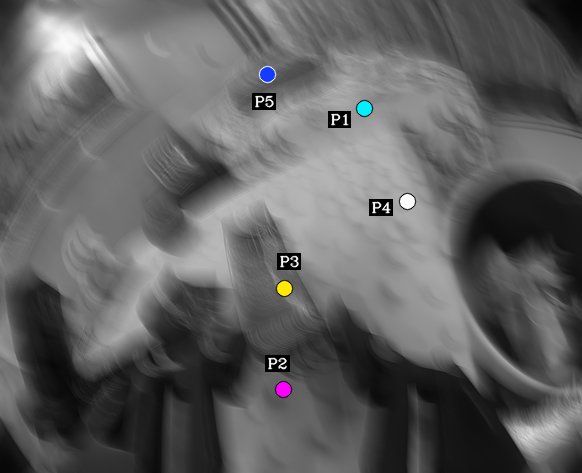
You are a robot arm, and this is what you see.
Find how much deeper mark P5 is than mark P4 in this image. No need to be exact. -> Just about 837 mm.
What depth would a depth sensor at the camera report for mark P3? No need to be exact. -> Roughly 91 mm.
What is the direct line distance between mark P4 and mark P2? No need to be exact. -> Around 153 mm.
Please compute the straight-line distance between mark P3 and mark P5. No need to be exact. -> It's about 1287 mm.
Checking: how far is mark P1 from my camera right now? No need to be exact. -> Its depth is about 627 mm.
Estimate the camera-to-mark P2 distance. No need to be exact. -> Mark P2 sits about 104 mm away.
